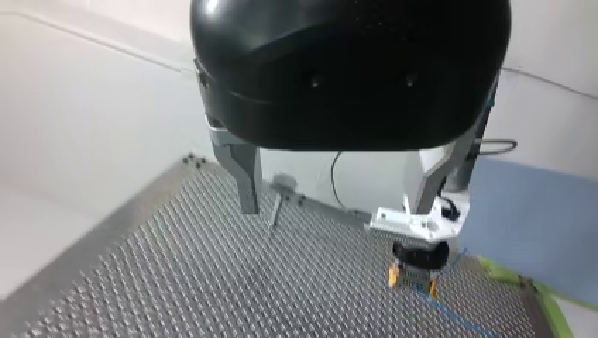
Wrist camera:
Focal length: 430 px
Point 85,166 is at a depth of 1.61 m.
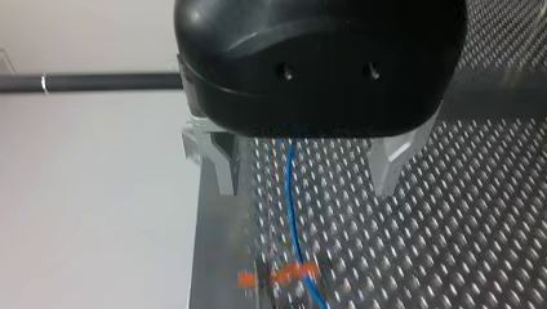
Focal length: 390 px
Point 338,159 is at a depth of 0.45 m.
